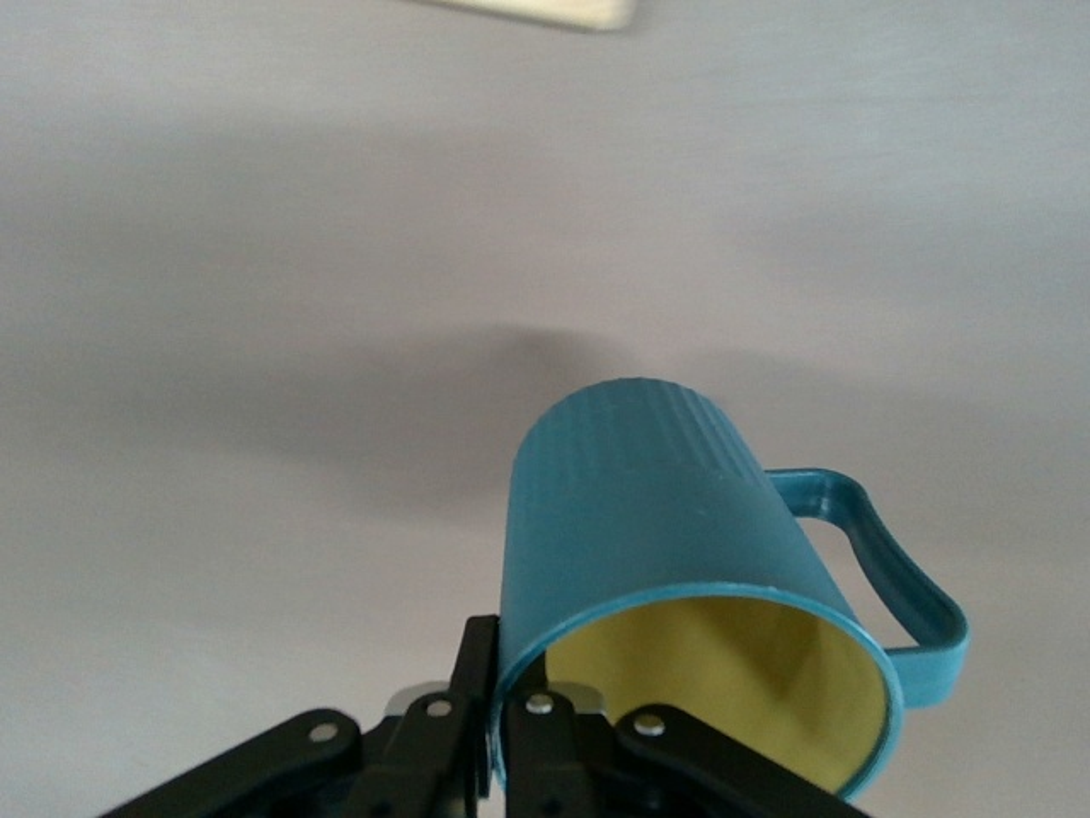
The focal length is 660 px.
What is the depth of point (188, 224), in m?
0.26
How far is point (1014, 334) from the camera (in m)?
0.27
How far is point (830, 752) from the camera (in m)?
0.15
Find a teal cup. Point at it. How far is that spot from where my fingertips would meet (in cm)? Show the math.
Where the fingertips would meet: at (505, 651), depth: about 16.4 cm
Teal cup: at (668, 580), depth: about 12.0 cm
Ahead = object depth - fingertip depth = 12.0 - 16.4 = -4.4 cm
Right of the fingertips: about 3.3 cm
Down from the fingertips: about -2.9 cm
Total distance = sqrt(ahead^2 + right^2 + down^2) = sqrt((-4.4)^2 + 3.3^2 + (-2.9)^2) = 6.2 cm
